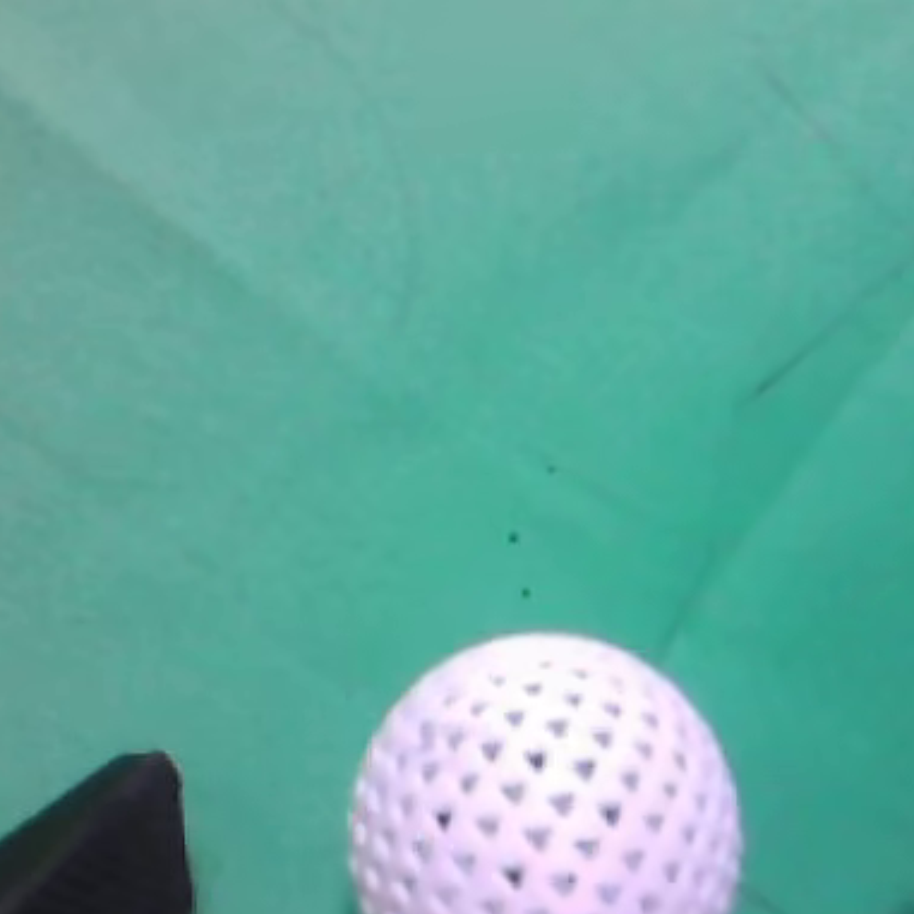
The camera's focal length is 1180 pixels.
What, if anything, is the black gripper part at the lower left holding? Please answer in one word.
Nothing
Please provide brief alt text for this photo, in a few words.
White perforated ball on green surface
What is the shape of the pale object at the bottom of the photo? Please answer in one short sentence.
The pale object is round, like a sphere.
